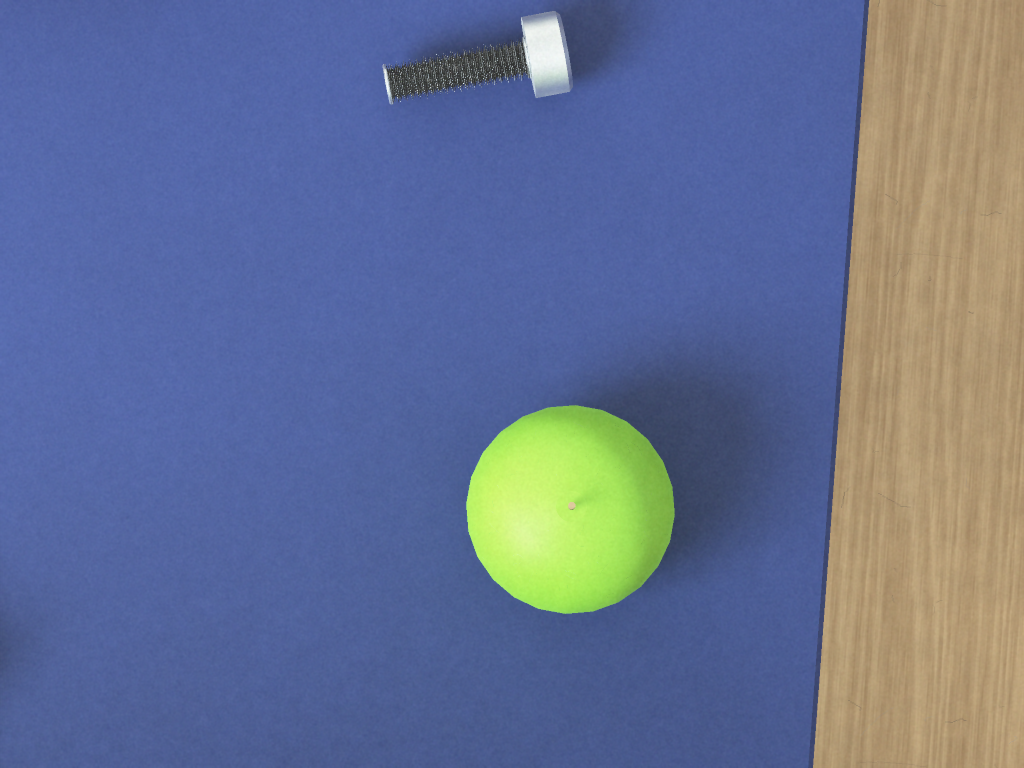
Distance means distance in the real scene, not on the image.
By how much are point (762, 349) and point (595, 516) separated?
11.3 cm

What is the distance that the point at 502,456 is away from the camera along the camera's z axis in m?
0.956

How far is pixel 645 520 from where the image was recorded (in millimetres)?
951

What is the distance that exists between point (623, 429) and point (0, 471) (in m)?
0.237

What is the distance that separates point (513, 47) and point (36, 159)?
18.5 centimetres

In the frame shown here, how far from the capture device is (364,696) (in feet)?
3.302

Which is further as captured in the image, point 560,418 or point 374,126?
point 374,126

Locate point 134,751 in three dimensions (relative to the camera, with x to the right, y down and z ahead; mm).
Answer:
(-140, 136, 1006)

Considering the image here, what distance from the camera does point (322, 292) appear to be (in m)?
1.018

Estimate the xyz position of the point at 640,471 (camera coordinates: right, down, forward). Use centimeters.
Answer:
(4.5, 3.1, 95.3)

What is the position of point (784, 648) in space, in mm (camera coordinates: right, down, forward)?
(101, 98, 1006)

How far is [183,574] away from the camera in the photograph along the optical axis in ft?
3.315

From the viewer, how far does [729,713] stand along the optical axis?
1005 millimetres

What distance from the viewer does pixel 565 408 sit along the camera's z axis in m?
0.970

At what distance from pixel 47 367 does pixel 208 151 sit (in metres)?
0.101

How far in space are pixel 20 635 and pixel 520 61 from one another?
0.282 meters

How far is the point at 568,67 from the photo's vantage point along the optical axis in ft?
3.270

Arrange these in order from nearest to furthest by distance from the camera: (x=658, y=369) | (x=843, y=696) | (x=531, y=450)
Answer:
(x=531, y=450)
(x=658, y=369)
(x=843, y=696)

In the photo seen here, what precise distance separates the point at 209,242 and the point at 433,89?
4.02 inches

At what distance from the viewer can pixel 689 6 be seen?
3.364 feet

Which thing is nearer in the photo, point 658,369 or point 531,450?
point 531,450

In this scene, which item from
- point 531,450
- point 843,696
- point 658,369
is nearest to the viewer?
point 531,450
